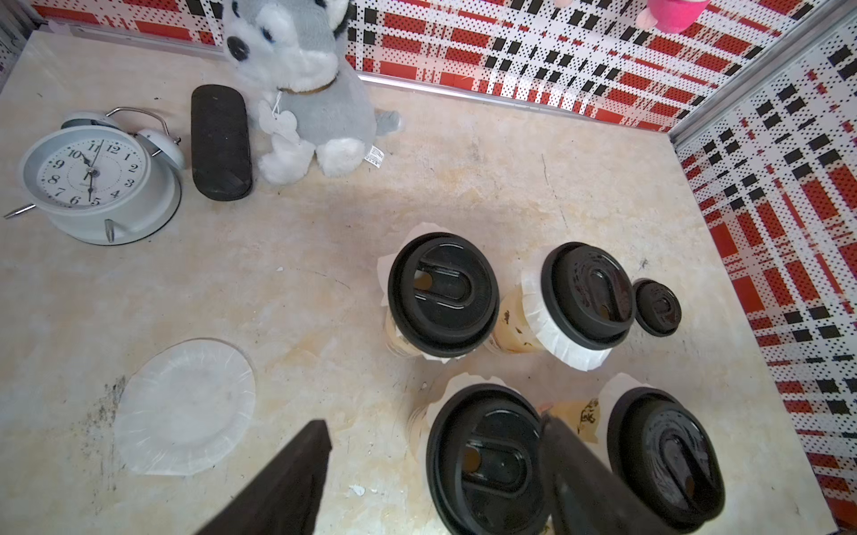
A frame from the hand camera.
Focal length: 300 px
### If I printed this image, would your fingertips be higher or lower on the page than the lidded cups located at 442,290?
lower

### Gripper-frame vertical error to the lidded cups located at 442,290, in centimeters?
down: 2.6 centimeters

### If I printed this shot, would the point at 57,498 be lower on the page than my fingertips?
yes

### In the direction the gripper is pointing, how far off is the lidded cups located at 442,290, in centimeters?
approximately 12.5 centimeters

